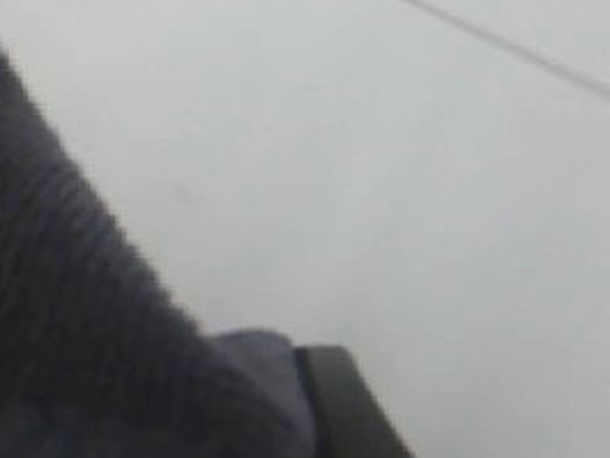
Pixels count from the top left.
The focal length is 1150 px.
- Estimate how far from the lens the spot at (348, 449) is.
(1) 9.7 cm
(2) 14.3 cm
- 1
- Guess how far the spot at (592, 107) is from the lens.
(1) 156.2 cm
(2) 332.4 cm
(3) 73.4 cm
(4) 34.5 cm
- 4
- Range to the spot at (157, 205)?
(1) 41.0 cm
(2) 28.8 cm
- 2
- the camera and the spot at (392, 109) more than 10 cm apart?
(1) No
(2) Yes
- 2
- how far apart the spot at (199, 44) and the spot at (104, 35)
- 2.6 cm
- Tell me the distance from the viewpoint to the spot at (468, 275).
(1) 181.3 cm
(2) 30.5 cm
(3) 55.3 cm
(4) 100.1 cm
- 2
- Report the point-to-point distance between the spot at (468, 275) and the spot at (157, 205).
(1) 8.4 cm
(2) 17.6 cm
- 1
- Depth estimate for the spot at (104, 35), please.
(1) 55.7 cm
(2) 30.6 cm
- 2
